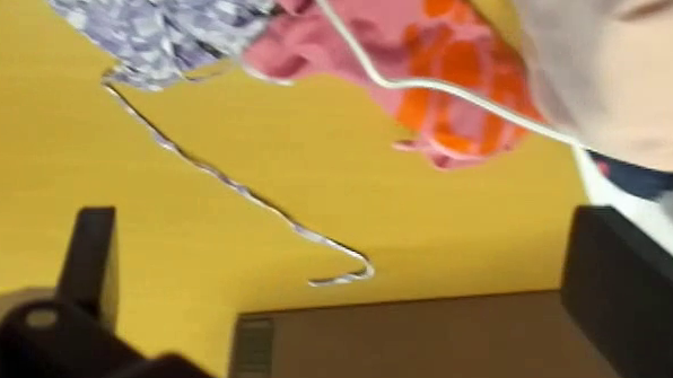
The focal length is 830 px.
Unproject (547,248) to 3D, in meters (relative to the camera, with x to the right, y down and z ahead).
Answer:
(0.188, 0.054, 0.800)

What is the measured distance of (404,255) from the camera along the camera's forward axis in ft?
2.707

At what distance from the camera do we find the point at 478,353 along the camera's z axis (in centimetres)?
83.2

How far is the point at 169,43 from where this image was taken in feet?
2.045

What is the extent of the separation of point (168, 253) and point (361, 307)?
0.212 meters

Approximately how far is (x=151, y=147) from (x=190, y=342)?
32.8 cm

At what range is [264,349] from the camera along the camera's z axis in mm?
899

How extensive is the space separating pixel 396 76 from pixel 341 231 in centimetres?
26.7

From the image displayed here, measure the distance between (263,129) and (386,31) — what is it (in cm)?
17.7

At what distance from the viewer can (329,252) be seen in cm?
82.7

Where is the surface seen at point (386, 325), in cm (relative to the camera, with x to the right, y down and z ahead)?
(4.8, 14.0, 87.7)

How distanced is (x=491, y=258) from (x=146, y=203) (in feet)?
1.090

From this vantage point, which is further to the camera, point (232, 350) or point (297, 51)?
point (232, 350)

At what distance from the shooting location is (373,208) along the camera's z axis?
2.540 ft

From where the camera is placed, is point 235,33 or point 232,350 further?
point 232,350

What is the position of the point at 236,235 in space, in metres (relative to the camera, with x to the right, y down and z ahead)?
(-0.100, 0.046, 0.817)

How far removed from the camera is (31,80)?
0.671 m

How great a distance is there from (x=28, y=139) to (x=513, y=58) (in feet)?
1.390

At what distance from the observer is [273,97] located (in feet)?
2.227

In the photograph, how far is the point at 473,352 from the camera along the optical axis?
0.835 m
